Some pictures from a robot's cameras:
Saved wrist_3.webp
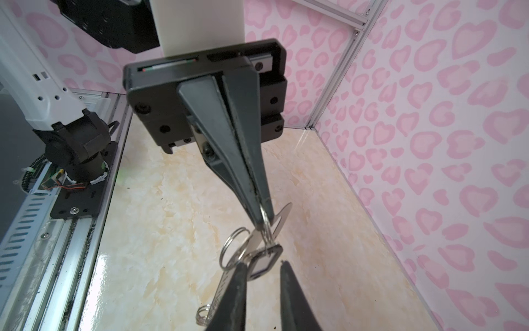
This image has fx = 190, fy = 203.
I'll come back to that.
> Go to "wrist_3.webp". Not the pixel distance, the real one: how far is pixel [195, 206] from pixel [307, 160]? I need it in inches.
17.0
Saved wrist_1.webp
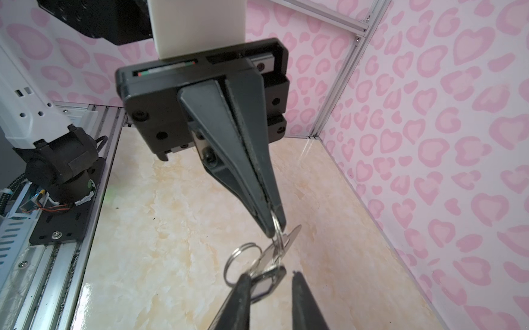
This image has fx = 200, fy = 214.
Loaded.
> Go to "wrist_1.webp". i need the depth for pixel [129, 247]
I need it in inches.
15.4
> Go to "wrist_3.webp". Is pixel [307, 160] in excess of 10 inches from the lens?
Yes.
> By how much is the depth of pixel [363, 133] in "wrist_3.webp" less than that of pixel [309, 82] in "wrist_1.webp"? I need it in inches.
4.1
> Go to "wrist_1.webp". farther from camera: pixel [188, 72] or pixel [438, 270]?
pixel [438, 270]
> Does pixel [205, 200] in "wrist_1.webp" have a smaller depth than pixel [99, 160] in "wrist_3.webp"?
No.
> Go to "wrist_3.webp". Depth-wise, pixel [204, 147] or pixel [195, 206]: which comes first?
pixel [204, 147]
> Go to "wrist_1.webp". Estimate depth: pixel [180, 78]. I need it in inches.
4.3
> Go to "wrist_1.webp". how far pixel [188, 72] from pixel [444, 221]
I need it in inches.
25.2
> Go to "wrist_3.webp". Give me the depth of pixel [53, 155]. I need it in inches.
12.5
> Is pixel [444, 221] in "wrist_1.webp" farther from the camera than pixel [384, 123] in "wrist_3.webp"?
No.
